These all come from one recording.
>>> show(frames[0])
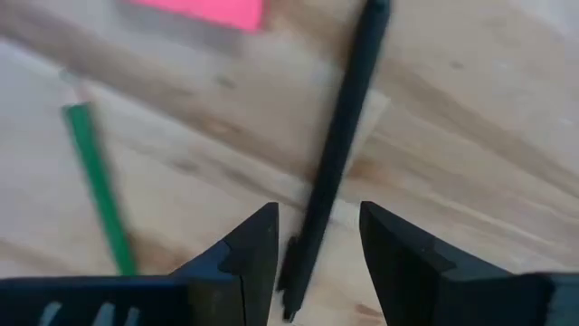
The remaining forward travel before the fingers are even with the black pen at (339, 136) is 0.4 inches.
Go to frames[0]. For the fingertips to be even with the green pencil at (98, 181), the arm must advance 0.6 inches.
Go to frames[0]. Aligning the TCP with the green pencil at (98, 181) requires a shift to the left.
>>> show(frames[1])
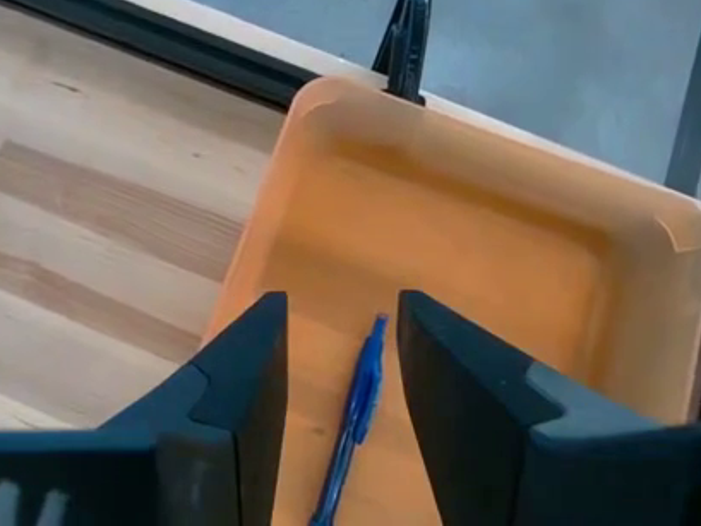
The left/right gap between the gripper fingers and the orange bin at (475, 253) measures 3.3 inches to the right.
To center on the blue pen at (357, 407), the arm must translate right.
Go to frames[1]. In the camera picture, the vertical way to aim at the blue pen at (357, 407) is down.
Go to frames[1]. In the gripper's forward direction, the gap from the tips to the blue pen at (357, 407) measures 4.8 inches.
